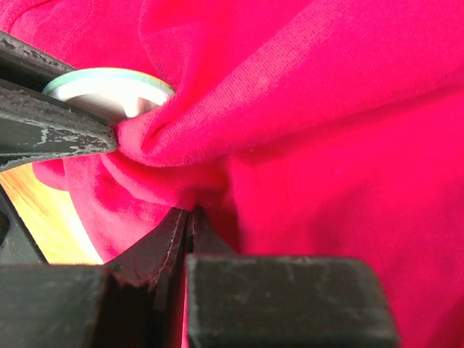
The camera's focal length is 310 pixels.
Q1. What's the horizontal offset of the garment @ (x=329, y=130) from the tool tip in this view, in centimetres? Round it. Reply in plain English.
A1. Probably 5 cm to the right.

Q2. How far away from the viewer does the garment sit, in centimetres? Round it. Reply in plain English.
A2. Roughly 11 cm from the viewpoint.

